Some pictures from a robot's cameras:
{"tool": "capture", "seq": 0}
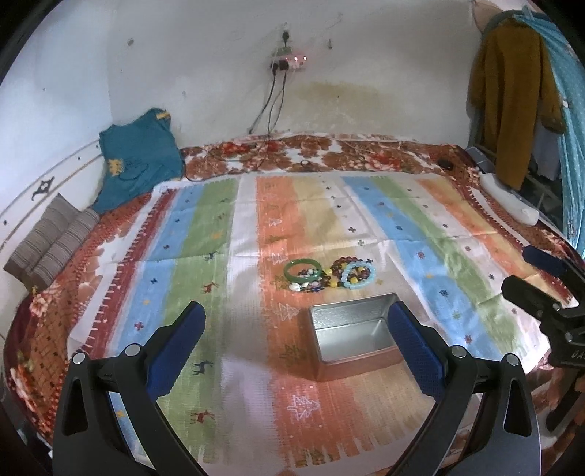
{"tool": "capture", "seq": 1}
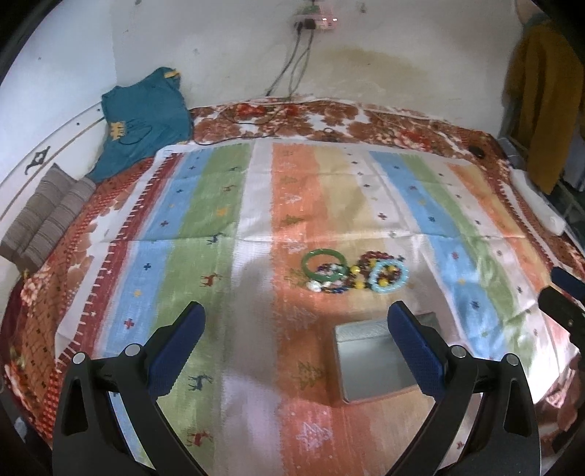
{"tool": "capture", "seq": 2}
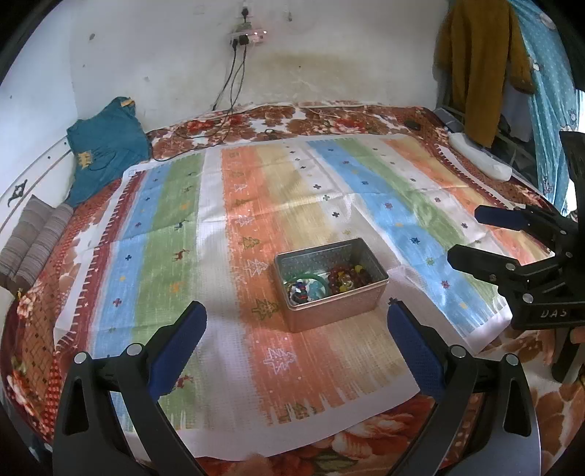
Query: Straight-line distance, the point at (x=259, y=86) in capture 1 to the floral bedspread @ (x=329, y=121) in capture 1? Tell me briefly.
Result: About 35.7 centimeters apart.
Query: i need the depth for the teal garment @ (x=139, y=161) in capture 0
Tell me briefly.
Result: Looks like 72.6 centimeters.
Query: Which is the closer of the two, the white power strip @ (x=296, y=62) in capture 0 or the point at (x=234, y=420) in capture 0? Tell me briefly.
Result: Should be the point at (x=234, y=420) in capture 0.
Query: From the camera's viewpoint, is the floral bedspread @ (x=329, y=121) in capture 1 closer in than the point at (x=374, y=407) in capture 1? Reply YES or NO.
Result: NO
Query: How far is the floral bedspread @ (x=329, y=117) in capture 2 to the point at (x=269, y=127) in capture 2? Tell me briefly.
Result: About 29.2 centimeters apart.
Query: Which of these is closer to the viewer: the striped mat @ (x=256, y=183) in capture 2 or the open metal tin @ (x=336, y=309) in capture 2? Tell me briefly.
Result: Looks like the open metal tin.
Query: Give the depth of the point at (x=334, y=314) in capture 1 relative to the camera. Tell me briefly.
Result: It's roughly 31.2 centimeters from the lens.
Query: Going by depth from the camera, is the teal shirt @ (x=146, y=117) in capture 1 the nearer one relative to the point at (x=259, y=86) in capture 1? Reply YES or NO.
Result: YES
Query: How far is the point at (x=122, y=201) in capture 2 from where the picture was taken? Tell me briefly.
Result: 53.2 centimeters from the camera.
